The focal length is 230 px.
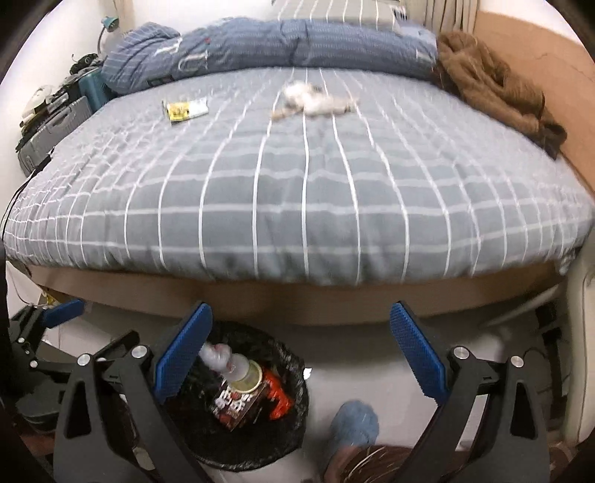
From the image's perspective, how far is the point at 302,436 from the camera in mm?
262

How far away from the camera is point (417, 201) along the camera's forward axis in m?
0.205

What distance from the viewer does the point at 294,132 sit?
0.262m

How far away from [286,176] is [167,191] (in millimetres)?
120

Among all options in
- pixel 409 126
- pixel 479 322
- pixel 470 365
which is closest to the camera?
pixel 470 365

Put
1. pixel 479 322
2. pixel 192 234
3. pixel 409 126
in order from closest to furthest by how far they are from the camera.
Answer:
1. pixel 192 234
2. pixel 409 126
3. pixel 479 322

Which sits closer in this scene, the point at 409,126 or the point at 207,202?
the point at 207,202

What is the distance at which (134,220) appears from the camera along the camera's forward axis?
18.9 centimetres

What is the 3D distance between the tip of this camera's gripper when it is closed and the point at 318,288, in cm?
14.3

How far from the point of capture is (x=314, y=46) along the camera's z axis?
0.621 meters

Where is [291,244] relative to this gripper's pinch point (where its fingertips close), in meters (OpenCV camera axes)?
(-0.011, -0.034, 0.066)

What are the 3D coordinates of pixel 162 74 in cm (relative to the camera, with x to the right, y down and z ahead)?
(-62.9, -75.0, 66.7)

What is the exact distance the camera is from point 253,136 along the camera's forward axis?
258mm

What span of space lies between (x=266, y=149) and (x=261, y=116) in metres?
0.128

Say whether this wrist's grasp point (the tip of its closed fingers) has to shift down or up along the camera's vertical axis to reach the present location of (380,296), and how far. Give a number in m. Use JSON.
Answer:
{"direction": "down", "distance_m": 0.039}

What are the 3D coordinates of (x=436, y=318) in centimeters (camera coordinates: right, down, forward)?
(42.4, 24.4, 61.5)

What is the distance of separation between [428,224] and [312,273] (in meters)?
0.120

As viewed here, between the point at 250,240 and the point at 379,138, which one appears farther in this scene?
the point at 379,138

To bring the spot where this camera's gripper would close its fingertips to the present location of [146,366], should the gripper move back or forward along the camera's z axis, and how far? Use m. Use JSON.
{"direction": "back", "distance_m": 0.072}

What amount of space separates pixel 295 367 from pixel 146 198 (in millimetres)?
317

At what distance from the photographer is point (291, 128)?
27.2cm

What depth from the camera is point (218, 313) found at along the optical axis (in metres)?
0.346

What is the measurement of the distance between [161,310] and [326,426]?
489 mm

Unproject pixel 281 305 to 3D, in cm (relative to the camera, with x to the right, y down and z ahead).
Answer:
(-3.1, 8.9, 31.1)

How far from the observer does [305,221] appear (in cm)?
19.3

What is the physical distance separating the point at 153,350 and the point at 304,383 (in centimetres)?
31.2
